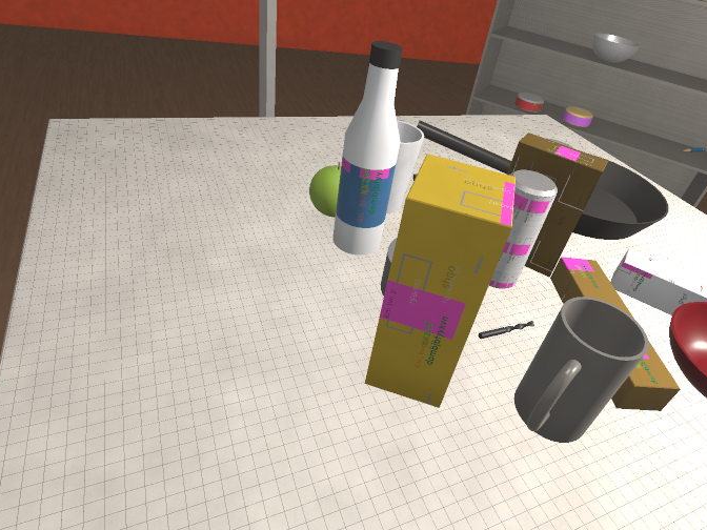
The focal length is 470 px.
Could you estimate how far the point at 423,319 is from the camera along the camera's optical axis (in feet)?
1.152

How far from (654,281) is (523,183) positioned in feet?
0.735

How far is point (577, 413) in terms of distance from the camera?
366 mm

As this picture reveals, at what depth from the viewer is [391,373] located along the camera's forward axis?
39.8 cm

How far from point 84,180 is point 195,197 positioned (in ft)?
0.455

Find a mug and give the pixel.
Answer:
(581,363)

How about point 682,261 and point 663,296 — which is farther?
point 682,261

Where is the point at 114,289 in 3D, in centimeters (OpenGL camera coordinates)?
(-23.4, -2.4, -47.2)

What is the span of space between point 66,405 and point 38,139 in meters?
2.121

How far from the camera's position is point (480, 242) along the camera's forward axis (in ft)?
0.977

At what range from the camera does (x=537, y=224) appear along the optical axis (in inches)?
19.16

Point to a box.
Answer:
(439, 276)

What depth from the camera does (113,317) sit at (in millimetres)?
445

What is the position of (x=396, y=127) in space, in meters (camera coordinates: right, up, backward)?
(0.045, 0.143, -0.484)

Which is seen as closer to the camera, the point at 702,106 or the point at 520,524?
the point at 520,524

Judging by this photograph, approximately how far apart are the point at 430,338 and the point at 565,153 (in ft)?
0.968

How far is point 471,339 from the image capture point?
1.562 ft

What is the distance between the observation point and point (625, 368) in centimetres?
33.0
